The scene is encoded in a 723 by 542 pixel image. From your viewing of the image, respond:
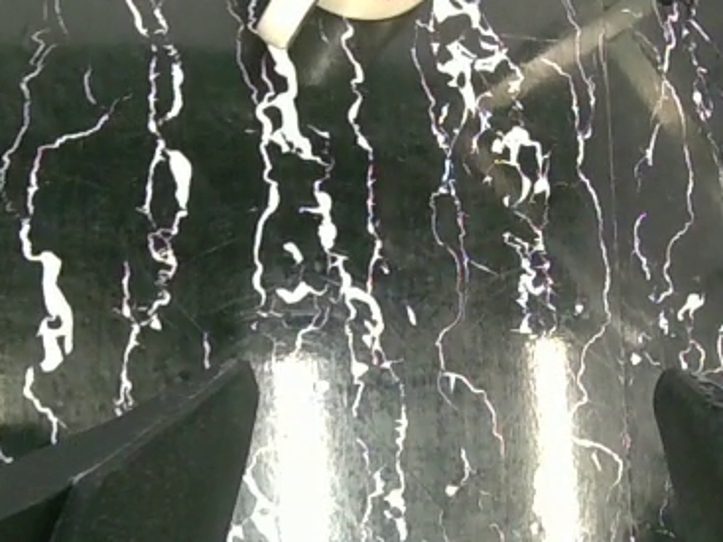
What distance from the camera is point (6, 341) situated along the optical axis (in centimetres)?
35.6

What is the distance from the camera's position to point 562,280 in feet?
1.41

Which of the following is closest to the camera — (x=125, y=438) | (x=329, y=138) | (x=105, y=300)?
(x=125, y=438)

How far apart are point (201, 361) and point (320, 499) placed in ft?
0.29

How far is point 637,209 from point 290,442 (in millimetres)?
243

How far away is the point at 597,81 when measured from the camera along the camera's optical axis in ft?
1.47

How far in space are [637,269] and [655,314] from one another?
1.18 inches

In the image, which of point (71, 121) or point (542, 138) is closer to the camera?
point (71, 121)

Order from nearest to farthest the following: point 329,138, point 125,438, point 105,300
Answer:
point 125,438 < point 105,300 < point 329,138

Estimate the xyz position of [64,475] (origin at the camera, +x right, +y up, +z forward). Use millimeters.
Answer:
(-34, -24, 93)

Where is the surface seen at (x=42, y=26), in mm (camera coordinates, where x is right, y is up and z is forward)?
(-143, 110, 370)

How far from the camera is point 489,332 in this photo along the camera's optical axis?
16.40 inches

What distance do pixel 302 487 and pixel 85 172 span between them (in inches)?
7.09

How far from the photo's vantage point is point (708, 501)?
0.12 metres

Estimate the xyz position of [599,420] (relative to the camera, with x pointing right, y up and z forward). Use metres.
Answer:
(0.138, -0.087, 0.430)

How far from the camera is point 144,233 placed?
1.229ft

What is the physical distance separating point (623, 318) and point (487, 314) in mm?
89

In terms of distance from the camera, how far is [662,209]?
453 millimetres

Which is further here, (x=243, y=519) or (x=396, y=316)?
(x=396, y=316)

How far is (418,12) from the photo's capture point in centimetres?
42.1

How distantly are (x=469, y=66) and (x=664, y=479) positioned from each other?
0.883ft

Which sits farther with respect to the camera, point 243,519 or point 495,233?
point 495,233

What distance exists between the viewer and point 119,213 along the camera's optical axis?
37.2 cm
